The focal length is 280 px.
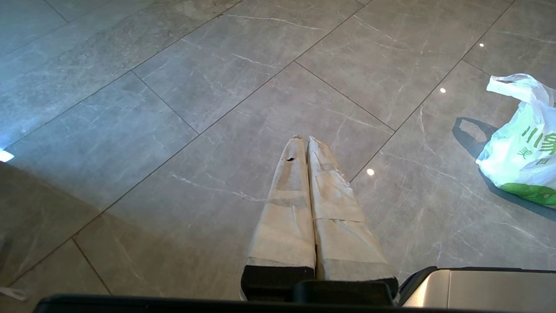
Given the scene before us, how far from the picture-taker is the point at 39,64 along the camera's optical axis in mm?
976

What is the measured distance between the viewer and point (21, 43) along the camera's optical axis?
102.4cm

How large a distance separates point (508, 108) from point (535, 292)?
698 millimetres

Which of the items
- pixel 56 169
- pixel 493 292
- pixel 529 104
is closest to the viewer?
pixel 493 292

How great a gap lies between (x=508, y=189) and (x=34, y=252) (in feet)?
3.977

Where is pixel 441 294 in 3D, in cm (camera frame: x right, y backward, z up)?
(24.4, -41.9, -19.9)

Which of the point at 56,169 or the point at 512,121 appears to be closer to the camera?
the point at 512,121

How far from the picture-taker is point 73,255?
0.686m

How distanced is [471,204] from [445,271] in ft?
1.360

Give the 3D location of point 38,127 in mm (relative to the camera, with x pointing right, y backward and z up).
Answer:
(-736, -856, 104)

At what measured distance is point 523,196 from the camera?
723mm

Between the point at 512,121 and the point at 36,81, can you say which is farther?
the point at 36,81

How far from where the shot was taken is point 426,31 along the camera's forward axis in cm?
105.2

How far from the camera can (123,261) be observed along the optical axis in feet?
2.235

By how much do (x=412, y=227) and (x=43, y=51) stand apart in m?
1.349

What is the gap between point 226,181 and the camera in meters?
0.775

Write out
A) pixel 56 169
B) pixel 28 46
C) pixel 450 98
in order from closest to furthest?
pixel 56 169
pixel 450 98
pixel 28 46

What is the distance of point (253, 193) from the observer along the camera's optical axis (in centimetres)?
76.0

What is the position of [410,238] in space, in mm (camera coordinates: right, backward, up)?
(332, -707, -195)

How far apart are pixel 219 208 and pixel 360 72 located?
650mm

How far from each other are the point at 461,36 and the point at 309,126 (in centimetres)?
71.0

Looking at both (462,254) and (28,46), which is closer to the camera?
(462,254)

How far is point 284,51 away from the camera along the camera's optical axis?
1003 mm
